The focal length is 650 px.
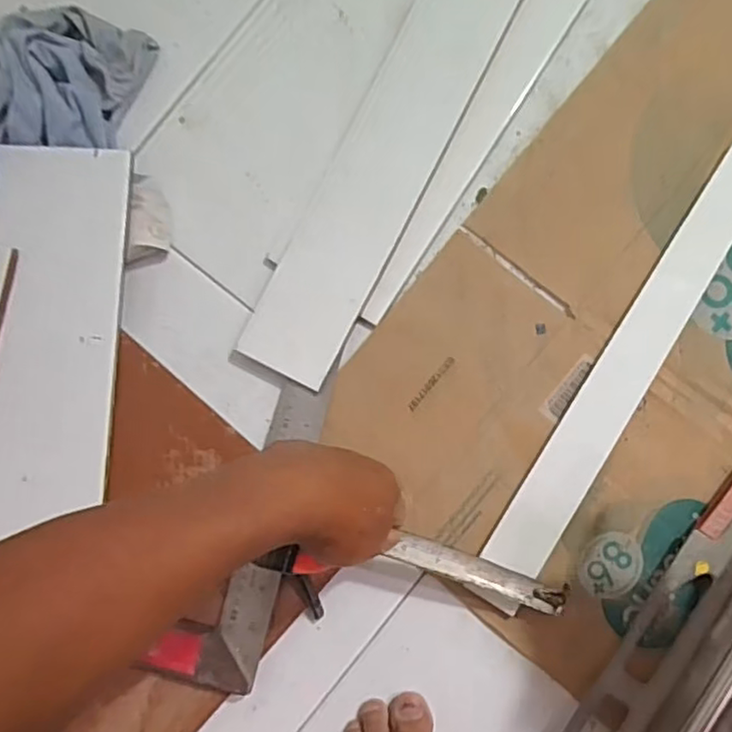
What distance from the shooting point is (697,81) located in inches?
20.37

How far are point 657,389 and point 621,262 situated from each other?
0.333 feet

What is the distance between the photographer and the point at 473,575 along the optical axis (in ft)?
1.449

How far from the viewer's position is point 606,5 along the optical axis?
0.548m

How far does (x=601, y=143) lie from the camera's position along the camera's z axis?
52.0cm

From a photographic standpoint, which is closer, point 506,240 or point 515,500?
point 515,500

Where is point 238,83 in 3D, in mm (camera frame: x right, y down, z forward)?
(-99, -229, 603)

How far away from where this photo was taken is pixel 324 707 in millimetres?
473

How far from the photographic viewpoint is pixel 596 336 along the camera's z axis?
0.483 m

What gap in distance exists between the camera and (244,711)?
1.574ft

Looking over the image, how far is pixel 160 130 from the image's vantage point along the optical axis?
1.945 ft

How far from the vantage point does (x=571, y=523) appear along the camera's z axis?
1.496 ft

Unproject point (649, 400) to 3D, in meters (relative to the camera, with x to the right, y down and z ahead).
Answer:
(0.215, 0.026, 0.468)

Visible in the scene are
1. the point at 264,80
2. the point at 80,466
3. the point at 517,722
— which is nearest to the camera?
the point at 517,722

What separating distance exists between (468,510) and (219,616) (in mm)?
201

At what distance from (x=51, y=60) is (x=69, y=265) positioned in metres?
0.163

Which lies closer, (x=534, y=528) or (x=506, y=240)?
(x=534, y=528)

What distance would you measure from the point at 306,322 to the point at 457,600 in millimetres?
245

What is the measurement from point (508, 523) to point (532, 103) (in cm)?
33.5

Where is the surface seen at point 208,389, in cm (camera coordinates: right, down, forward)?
(-11.9, 2.2, 53.2)

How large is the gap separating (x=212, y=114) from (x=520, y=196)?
265 millimetres

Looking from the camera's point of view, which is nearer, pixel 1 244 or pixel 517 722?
pixel 517 722

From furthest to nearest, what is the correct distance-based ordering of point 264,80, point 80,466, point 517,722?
point 264,80, point 80,466, point 517,722
